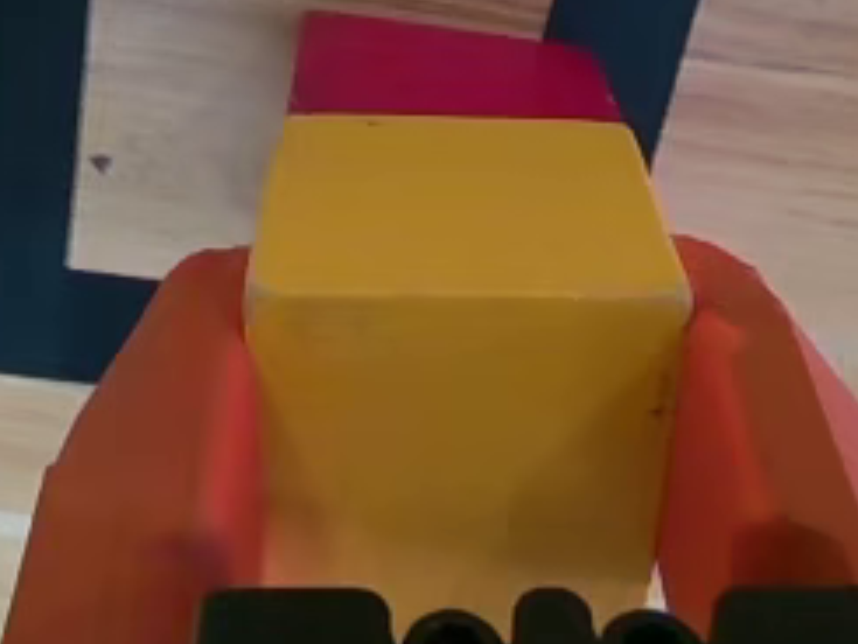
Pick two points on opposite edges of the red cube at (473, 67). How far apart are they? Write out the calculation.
Real size ≈ 4.1 cm
Endpoints: (297, 62), (601, 72)
Size in the image = √((601 − 297)² + (72 − 62)²) = 304 px
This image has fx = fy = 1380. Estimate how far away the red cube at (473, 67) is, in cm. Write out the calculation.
Depth = focal length × real size ÷ size in the image = 1380 × 4.1 ÷ 304 = 18.6 cm
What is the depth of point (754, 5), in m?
0.189
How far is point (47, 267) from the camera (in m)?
0.205
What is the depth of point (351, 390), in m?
0.128
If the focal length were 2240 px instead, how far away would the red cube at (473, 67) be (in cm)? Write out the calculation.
Depth = focal length × real size ÷ size in the image = 2240 × 4.1 ÷ 304 = 30.2 cm
